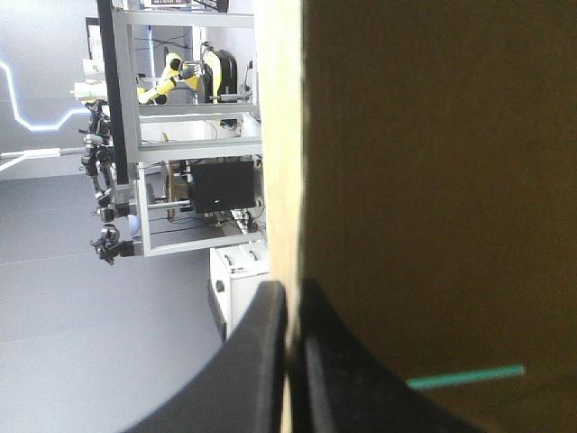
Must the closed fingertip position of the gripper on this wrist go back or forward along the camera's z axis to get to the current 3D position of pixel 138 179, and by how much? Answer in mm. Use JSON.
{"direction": "forward", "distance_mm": 1095}

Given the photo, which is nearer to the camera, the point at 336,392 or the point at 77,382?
the point at 336,392

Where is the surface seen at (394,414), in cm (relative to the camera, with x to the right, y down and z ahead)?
(1.5, 3.0, 6.1)

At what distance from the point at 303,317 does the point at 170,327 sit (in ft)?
4.715

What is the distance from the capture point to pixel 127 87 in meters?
1.114

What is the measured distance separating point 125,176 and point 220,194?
0.360m

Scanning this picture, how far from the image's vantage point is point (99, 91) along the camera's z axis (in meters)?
1.353

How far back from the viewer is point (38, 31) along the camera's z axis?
2227 mm

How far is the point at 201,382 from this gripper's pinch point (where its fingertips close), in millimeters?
50

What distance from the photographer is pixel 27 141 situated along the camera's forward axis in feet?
7.230

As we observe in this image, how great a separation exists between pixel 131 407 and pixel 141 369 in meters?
0.117

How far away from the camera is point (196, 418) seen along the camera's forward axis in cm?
6.2

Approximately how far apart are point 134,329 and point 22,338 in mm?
305

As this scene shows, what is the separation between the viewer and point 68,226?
176.0cm

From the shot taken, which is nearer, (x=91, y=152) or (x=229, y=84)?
(x=91, y=152)

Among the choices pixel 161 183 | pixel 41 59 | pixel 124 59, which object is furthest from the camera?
pixel 41 59

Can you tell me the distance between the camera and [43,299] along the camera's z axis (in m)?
1.432

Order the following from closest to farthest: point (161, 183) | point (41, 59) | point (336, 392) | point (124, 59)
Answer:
point (336, 392), point (124, 59), point (161, 183), point (41, 59)

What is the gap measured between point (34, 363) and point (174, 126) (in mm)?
833

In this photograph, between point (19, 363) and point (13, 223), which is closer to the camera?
point (19, 363)

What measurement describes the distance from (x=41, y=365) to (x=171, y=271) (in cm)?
52.2

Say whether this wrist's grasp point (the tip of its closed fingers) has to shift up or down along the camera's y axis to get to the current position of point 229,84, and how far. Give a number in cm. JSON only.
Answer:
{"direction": "up", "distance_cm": 50.9}

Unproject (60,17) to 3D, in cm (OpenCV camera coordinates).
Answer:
(-112.3, -88.7, 226.1)

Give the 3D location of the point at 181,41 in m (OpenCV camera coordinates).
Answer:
(-0.512, -0.756, 2.224)

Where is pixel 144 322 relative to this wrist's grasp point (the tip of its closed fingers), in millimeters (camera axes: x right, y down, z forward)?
(-447, 377, 1307)

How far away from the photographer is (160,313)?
1469 mm

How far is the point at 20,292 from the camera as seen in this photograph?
1436mm
